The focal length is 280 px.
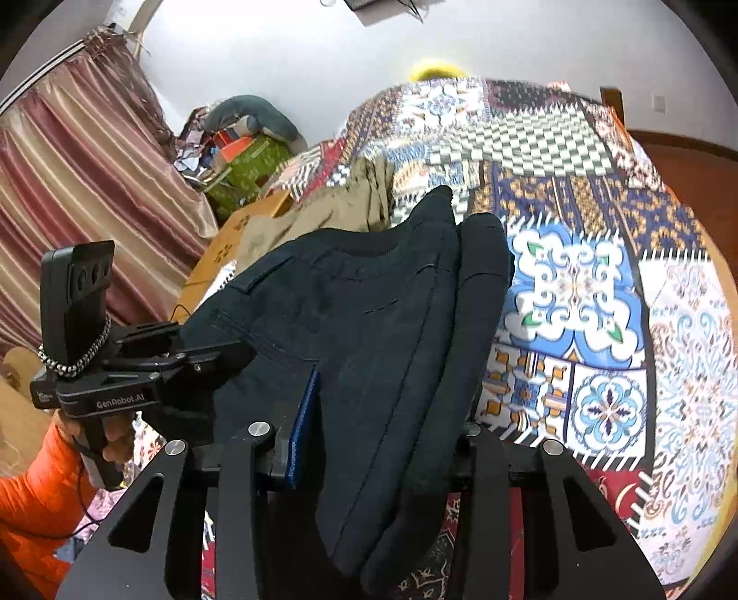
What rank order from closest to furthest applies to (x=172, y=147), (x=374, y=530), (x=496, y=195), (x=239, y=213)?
(x=374, y=530), (x=496, y=195), (x=239, y=213), (x=172, y=147)

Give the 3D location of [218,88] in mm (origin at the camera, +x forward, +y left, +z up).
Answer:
(1286, 928, 1432)

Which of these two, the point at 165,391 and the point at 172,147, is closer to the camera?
the point at 165,391

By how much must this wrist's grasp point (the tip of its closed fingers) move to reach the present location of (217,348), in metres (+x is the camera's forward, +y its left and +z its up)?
(0.037, 0.093, 0.010)

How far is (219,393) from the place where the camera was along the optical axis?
160 millimetres

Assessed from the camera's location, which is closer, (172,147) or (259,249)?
(259,249)

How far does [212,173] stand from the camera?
1.441 meters

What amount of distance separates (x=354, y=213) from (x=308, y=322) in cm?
18.0

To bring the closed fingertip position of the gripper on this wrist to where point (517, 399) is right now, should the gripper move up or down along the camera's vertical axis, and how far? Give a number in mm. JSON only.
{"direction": "down", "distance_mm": 23}

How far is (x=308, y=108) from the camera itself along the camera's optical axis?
1360 mm

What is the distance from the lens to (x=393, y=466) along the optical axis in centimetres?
7.6

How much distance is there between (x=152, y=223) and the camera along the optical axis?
1357 mm

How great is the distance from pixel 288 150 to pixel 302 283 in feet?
5.899

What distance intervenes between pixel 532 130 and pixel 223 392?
20.25 inches

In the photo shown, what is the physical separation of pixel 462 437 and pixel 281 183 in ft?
3.520

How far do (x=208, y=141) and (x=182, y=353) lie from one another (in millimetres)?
1889

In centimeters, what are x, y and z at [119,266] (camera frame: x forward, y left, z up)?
(119.1, 138.4, 23.1)

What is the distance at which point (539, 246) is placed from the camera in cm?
21.8

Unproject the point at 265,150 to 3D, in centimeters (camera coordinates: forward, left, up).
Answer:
(147.9, 57.2, 94.6)

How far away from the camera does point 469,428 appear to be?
0.082m

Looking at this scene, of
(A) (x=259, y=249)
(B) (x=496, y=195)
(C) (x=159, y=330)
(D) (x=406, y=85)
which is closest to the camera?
(C) (x=159, y=330)

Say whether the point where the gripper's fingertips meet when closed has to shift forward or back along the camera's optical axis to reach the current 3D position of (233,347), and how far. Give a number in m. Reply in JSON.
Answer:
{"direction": "forward", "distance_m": 0.041}

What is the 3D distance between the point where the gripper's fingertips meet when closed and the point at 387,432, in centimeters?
4.6

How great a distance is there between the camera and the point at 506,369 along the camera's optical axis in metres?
0.172

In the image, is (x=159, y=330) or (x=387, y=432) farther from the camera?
(x=159, y=330)

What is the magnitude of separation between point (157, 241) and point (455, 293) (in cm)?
184.4

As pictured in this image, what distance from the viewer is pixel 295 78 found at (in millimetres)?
1196
